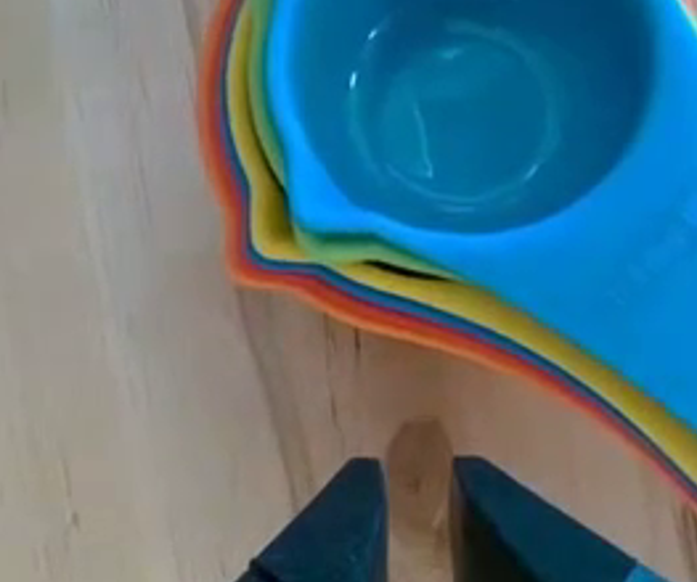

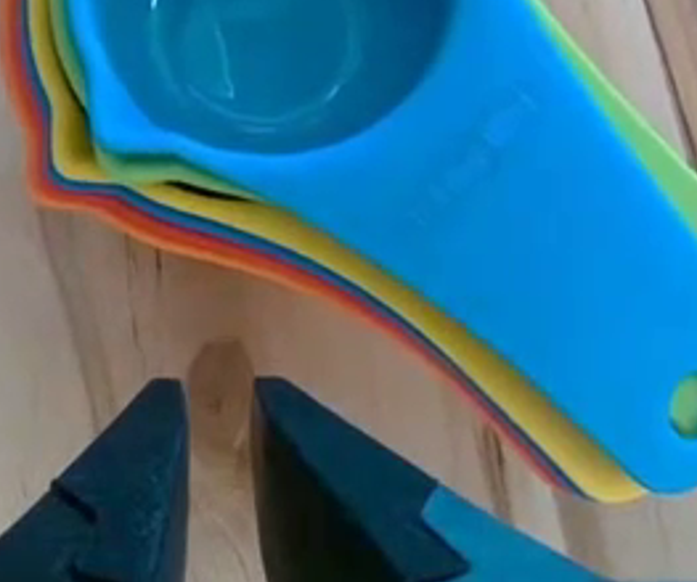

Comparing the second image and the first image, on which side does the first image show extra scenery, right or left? Left
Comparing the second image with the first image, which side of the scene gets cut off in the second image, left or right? Left
